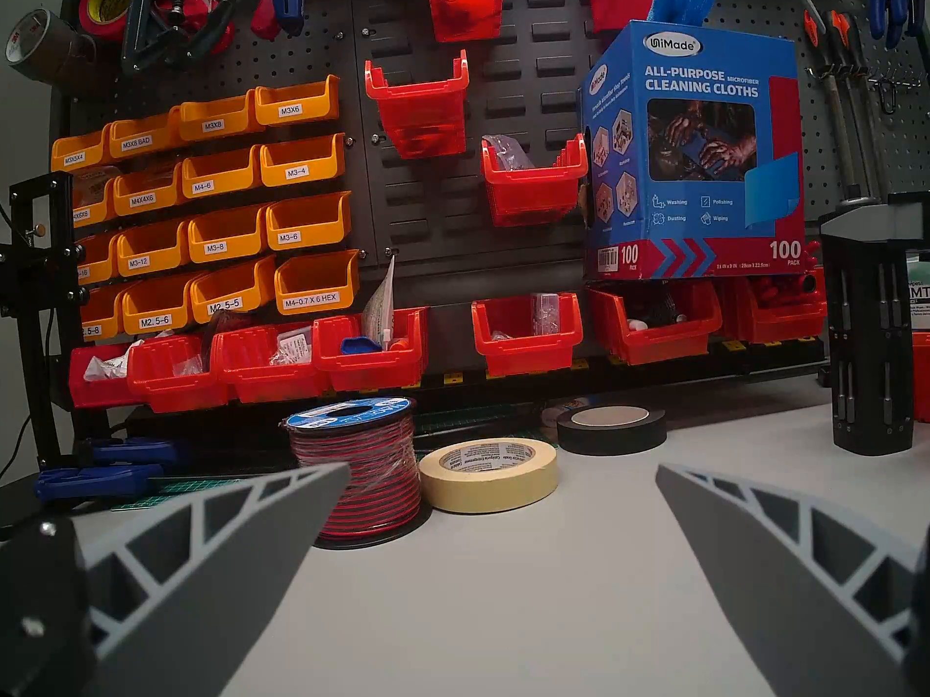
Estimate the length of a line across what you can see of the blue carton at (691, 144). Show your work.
Physical size ≈ 23.4 cm
Edge pixels: (688, 26), (696, 277)
Apparent size = √((696 − 688)² + (277 − 26)²) = 251 px
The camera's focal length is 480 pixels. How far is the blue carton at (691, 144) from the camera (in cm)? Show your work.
Depth = focal length × physical size ÷ apparent size = 480 × 23.4 ÷ 251 = 44.7 cm
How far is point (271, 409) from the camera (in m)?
0.551
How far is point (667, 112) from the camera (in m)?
0.413
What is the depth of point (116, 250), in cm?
53.7
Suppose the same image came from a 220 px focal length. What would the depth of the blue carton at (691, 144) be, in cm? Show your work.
Depth = focal length × physical size ÷ apparent size = 220 × 23.4 ÷ 251 = 20.5 cm
